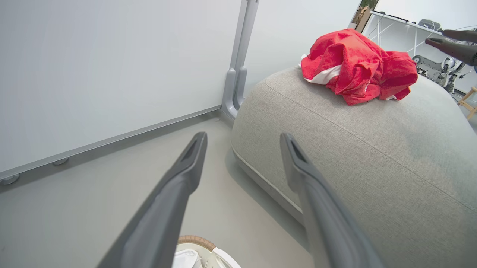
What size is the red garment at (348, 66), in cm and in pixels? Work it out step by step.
Physical size ≈ 23.7 cm
Opposite edges: (310, 49), (409, 93)
Size in pixels = √((409 - 310)² + (93 - 49)²) = 108 px
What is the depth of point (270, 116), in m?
0.406
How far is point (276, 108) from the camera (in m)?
0.398
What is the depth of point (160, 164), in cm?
56.4
